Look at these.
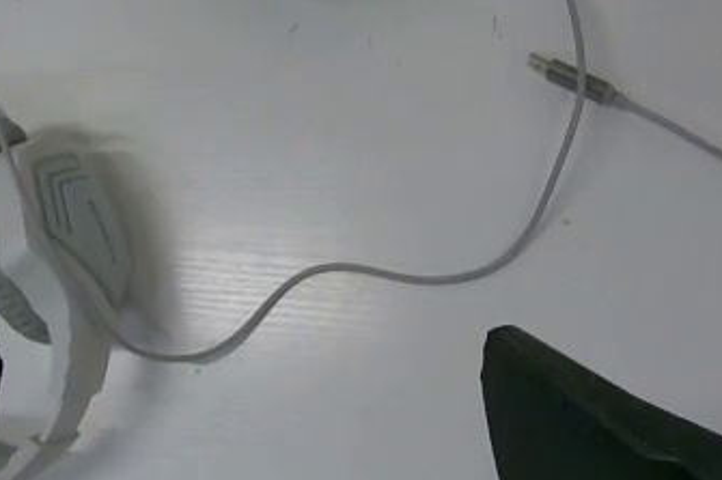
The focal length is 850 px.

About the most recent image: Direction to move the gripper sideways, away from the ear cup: right.
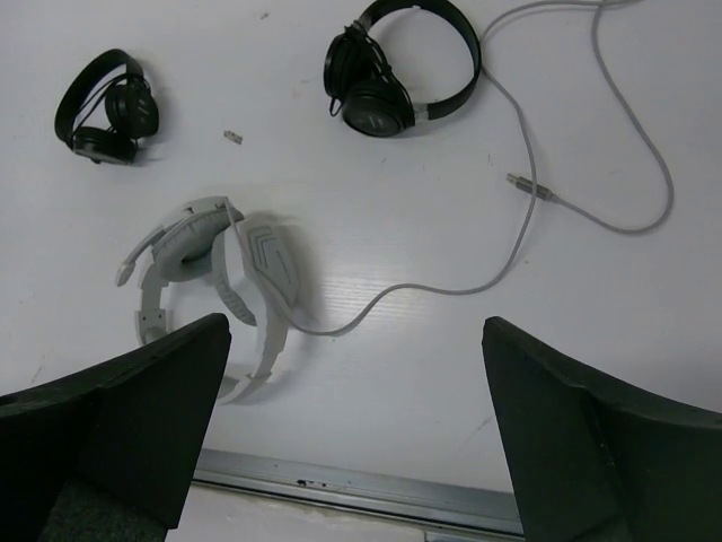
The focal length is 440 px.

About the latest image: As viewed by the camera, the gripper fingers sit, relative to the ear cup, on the right.
